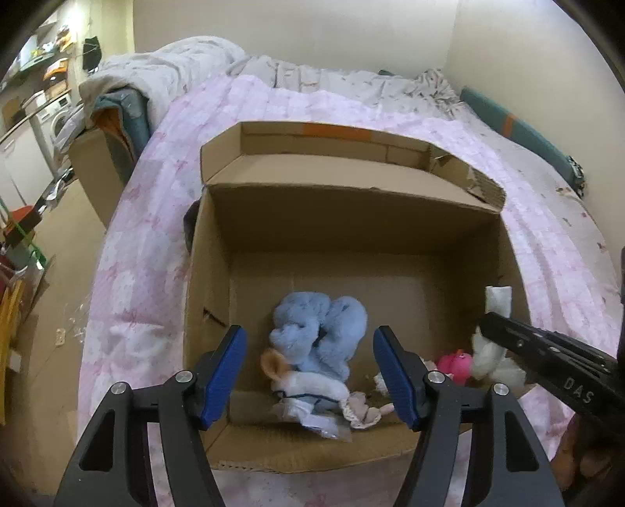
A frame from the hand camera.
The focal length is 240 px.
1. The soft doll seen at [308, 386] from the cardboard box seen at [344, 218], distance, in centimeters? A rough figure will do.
about 14 cm
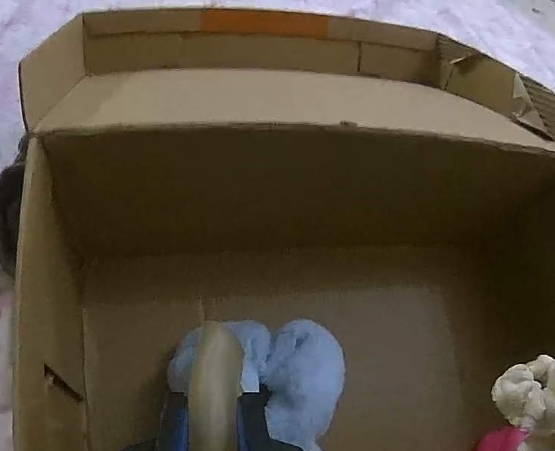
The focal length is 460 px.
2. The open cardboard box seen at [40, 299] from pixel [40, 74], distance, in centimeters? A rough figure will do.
about 10 cm
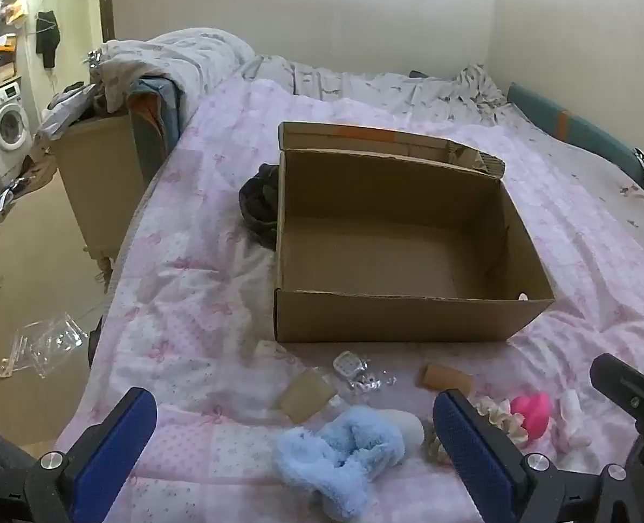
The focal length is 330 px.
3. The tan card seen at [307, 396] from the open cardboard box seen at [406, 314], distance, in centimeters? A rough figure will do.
about 11 cm
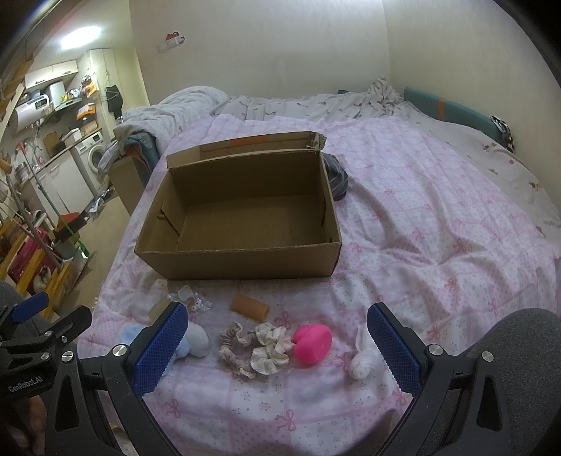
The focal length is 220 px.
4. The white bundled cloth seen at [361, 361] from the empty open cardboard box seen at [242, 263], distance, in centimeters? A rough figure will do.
about 19 cm
